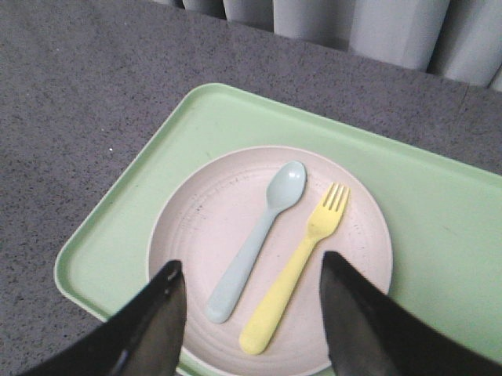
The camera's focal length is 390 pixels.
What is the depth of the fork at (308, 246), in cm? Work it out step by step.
Real size ≈ 16.8 cm
Edges: (246, 353), (344, 185)
Size in pixels = √((344 - 246)² + (353 - 185)²) = 194 px
Distance = focal length × real size / size in pixels = 390 × 16.8 / 194 = 33.8 cm
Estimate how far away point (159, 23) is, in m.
0.527
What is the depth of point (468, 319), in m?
0.298
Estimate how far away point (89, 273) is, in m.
0.352
